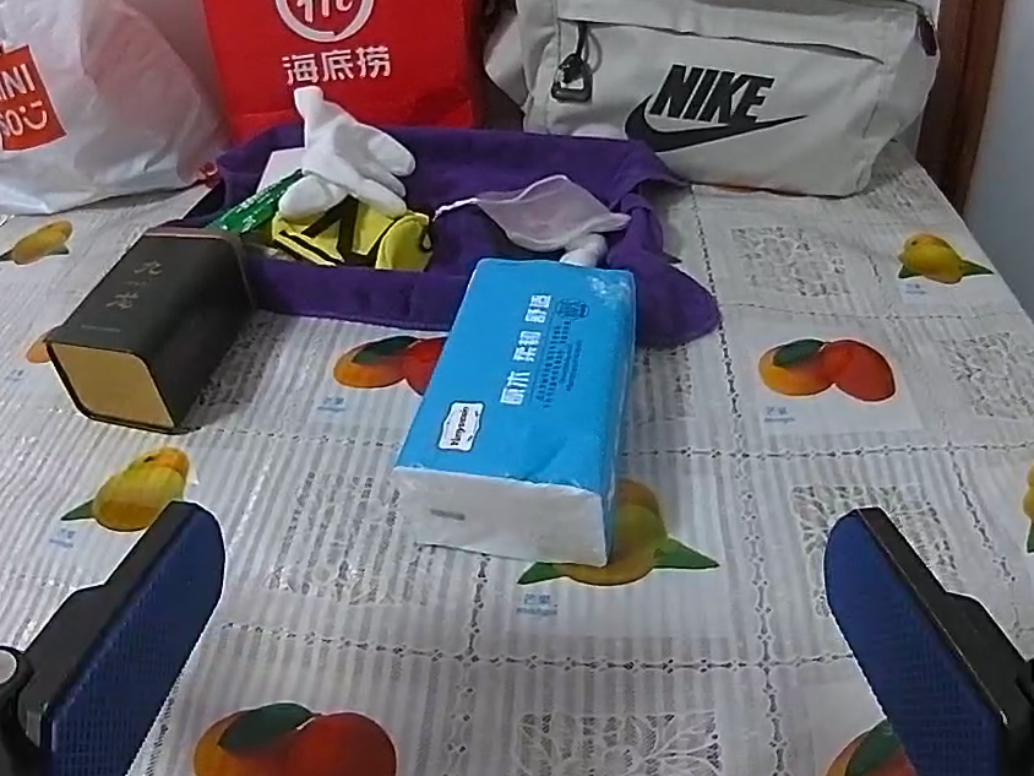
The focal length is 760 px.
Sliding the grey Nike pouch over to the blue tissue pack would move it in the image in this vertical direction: down.
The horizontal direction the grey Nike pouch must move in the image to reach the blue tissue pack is left.
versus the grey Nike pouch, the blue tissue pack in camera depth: closer
